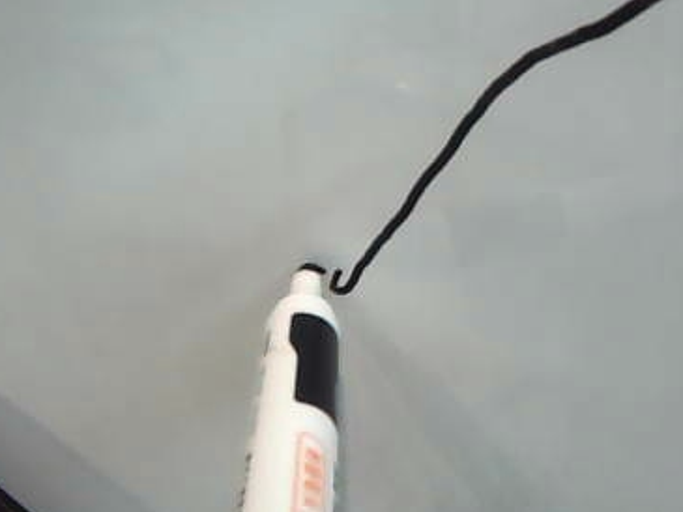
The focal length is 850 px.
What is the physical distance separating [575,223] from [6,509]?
33.8 centimetres

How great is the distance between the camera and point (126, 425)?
28.9 centimetres

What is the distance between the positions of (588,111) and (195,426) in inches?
6.56

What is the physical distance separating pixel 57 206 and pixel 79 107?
0.041 meters

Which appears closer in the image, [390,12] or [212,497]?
[390,12]

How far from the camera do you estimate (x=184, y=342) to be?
0.797ft

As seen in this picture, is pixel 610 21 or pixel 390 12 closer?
pixel 610 21

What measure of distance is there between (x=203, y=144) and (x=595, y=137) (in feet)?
0.321

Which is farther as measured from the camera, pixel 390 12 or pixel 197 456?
pixel 197 456

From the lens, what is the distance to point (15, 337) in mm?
316

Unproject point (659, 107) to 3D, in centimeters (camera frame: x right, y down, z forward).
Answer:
(4.8, -2.2, 12.9)

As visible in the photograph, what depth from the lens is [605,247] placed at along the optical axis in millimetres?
144

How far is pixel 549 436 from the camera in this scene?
0.169 metres

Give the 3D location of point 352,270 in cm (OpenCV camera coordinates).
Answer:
(0.2, 0.3, 18.6)

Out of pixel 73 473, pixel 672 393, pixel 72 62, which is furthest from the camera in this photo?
pixel 73 473

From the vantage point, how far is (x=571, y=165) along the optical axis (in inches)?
5.59

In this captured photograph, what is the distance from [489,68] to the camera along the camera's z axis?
145 mm

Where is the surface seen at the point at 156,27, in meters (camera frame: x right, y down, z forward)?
(-0.042, -0.052, 0.195)

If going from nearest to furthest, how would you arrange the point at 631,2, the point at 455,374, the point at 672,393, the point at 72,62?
the point at 631,2 < the point at 672,393 < the point at 455,374 < the point at 72,62

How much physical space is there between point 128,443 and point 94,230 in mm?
85

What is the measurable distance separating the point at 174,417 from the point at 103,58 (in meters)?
0.112

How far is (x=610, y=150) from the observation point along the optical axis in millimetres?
136

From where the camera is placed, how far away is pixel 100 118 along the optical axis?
22.4 cm
